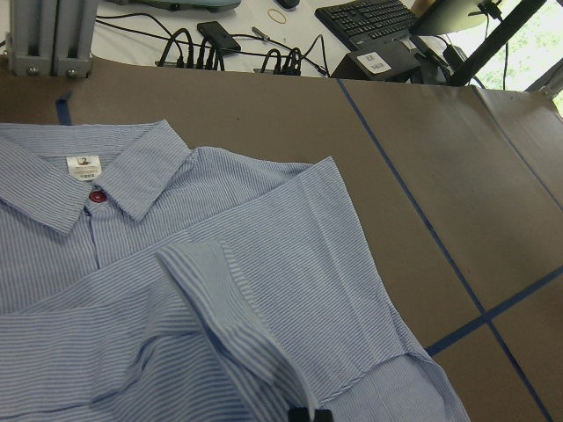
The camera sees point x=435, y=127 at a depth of seventy centimetres.
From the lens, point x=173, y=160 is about thirty-nine centimetres away.
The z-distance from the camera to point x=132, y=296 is thirty-one centimetres.
